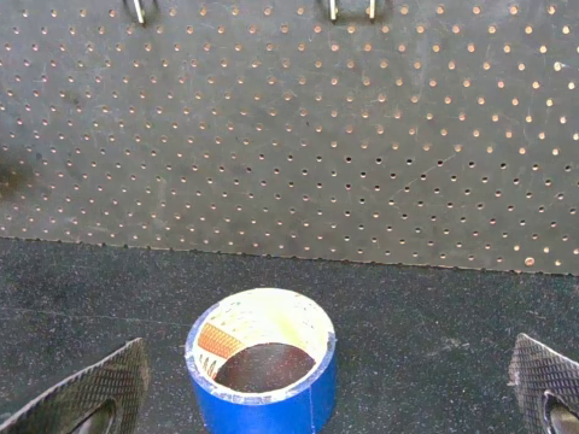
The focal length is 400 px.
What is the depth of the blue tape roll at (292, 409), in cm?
23.0
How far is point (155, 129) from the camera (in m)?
0.350
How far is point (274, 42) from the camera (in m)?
0.303
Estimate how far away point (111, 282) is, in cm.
36.2
